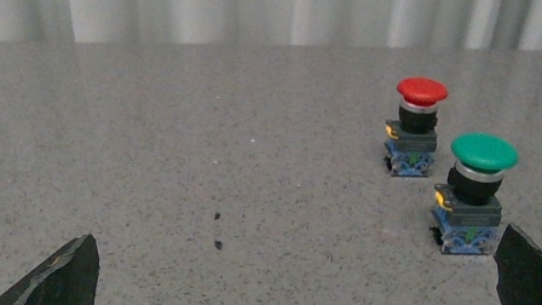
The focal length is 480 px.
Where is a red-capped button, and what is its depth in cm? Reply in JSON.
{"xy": [421, 92], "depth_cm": 37.2}
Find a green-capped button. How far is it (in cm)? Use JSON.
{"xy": [485, 153], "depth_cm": 29.4}
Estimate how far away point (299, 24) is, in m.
0.701
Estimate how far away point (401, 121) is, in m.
0.401
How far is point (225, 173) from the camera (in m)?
0.408
